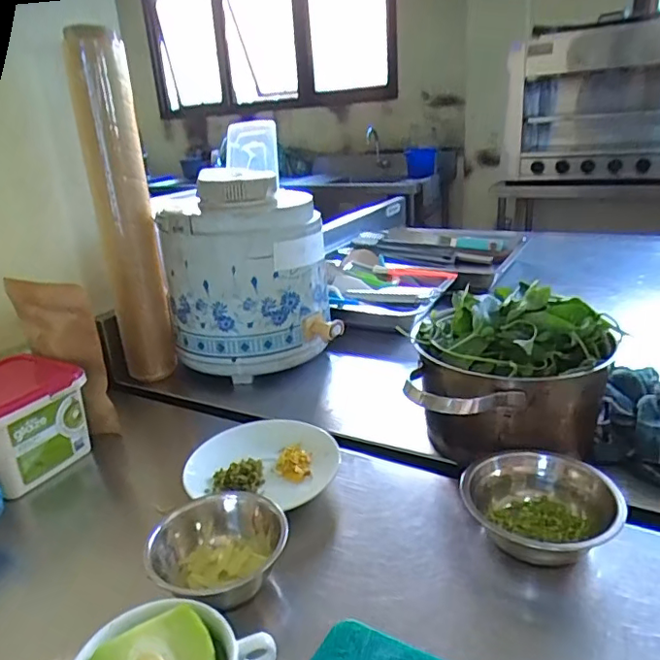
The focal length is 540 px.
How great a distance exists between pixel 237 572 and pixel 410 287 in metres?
0.658

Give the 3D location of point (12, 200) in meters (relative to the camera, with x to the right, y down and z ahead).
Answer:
(-0.454, -0.185, 0.778)

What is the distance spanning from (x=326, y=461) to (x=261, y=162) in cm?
150.3

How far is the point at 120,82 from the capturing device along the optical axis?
0.680m

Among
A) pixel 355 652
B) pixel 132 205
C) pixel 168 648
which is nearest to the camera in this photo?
pixel 168 648

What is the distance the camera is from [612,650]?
37.7 centimetres

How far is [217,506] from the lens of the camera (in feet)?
1.529

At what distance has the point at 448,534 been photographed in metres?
0.489

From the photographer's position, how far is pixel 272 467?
0.578 metres

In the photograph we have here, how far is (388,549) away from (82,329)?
16.34 inches

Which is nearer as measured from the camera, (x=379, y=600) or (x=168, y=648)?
(x=168, y=648)

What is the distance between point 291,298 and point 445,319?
0.217 meters

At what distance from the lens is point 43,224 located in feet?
2.584

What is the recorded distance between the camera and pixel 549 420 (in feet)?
1.715

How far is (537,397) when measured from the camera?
0.506 m

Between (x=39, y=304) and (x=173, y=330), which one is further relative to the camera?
(x=173, y=330)

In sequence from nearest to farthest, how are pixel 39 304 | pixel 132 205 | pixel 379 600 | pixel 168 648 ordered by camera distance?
pixel 168 648 → pixel 379 600 → pixel 39 304 → pixel 132 205

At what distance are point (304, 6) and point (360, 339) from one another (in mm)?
1751

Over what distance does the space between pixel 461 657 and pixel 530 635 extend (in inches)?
2.27

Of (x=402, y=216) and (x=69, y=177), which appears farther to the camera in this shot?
(x=402, y=216)

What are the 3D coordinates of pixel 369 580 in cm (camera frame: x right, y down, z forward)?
(3.2, 20.5, 44.4)

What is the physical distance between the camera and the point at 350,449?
0.606m

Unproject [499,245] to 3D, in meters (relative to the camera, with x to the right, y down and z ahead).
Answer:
(0.429, -0.215, 1.377)
